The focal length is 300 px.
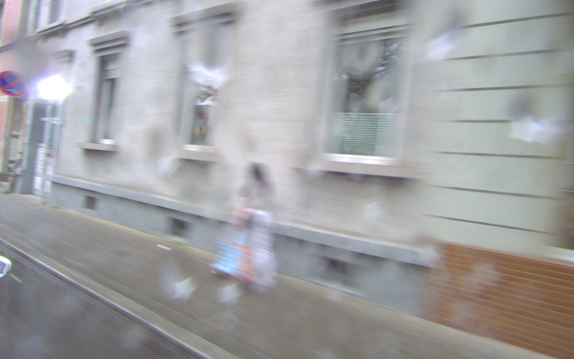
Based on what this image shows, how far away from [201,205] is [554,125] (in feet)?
15.8

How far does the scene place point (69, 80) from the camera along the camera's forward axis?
7909 millimetres

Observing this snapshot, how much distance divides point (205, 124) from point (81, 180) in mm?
3284

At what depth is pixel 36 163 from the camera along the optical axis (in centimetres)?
919

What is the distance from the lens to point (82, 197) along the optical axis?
282 inches

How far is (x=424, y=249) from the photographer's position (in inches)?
133

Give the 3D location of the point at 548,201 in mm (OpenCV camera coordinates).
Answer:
(2548, 134, 2889)

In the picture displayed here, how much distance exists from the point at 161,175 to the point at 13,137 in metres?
8.51

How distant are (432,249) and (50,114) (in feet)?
35.6

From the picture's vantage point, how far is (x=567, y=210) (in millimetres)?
2840

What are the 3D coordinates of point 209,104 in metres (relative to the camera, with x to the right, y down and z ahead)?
(-2.17, -2.21, 8.14)

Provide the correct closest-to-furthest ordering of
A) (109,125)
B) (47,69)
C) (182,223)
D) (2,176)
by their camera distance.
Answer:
(182,223) < (109,125) < (47,69) < (2,176)

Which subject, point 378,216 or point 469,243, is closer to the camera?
point 469,243

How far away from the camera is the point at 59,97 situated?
8546 millimetres

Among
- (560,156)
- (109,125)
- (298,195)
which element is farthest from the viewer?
(109,125)

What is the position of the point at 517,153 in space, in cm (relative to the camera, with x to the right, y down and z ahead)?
(236, -33, 304)

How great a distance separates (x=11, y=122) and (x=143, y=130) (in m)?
7.73

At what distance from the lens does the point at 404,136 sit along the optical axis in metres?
3.59

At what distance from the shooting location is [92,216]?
6843mm

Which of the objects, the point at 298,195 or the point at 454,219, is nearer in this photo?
the point at 454,219

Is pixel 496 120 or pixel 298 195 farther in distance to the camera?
pixel 298 195

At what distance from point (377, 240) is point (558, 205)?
70.1 inches

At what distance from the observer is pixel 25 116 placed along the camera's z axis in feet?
30.2
